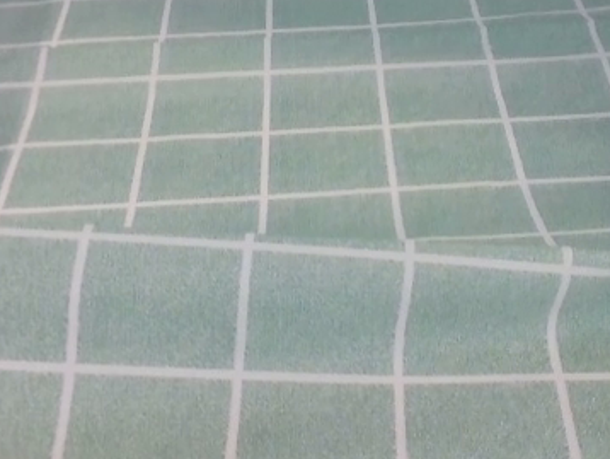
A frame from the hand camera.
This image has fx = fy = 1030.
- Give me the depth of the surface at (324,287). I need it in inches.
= 12.2
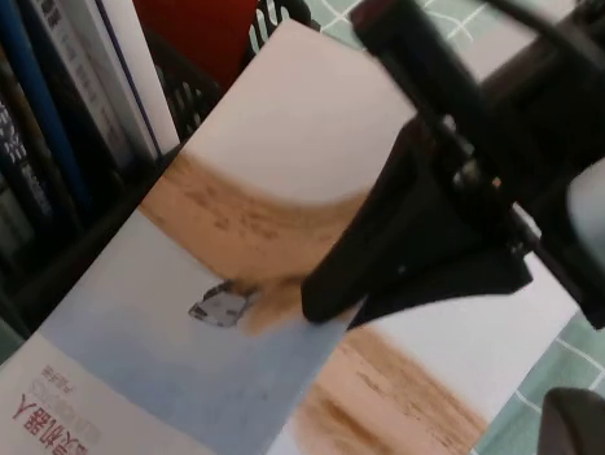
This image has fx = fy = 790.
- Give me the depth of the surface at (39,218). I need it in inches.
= 17.2
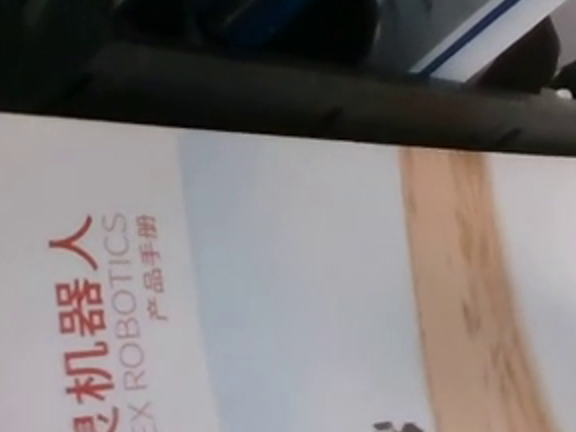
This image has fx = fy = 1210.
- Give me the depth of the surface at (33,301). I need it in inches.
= 9.4
